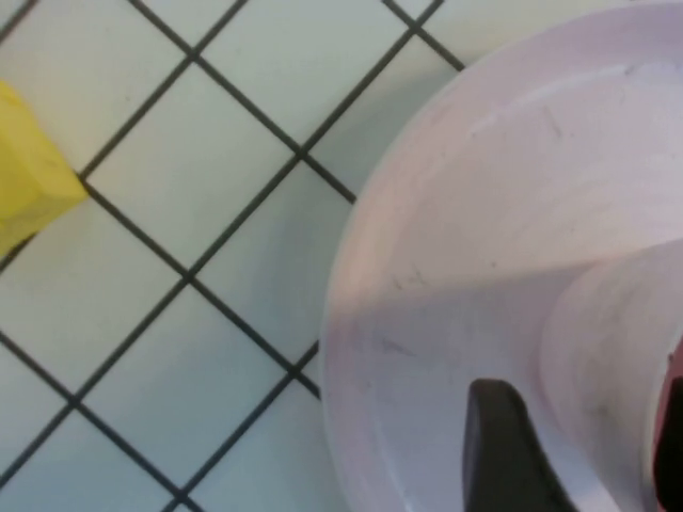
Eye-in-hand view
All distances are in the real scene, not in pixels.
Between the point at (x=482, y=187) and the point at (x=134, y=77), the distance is 11 cm.
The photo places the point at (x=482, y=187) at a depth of 20 cm.
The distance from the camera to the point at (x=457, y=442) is 20 cm.
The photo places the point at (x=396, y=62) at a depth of 20 cm.
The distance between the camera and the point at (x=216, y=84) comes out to 20 cm.
